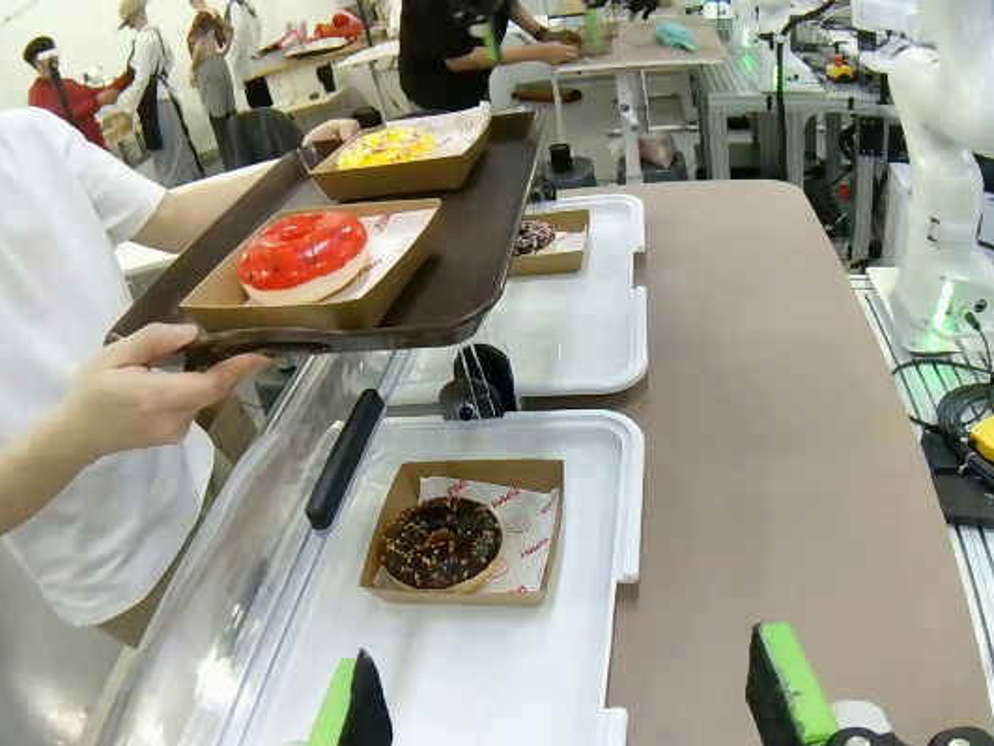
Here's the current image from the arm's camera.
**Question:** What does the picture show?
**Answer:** A person in a white shirt holds a dark tray with two boxed donuts beside a display case holding more donuts, in a workshop with robot arms and other people in the background.

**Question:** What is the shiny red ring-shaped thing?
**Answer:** A glazed donut

**Question:** Would you mind estimating how wide the chocolate donut at [440, 543] is?
**Answer:** 93 mm.

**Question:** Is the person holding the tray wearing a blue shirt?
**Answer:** No, the person holding the tray is wearing a white shirt.

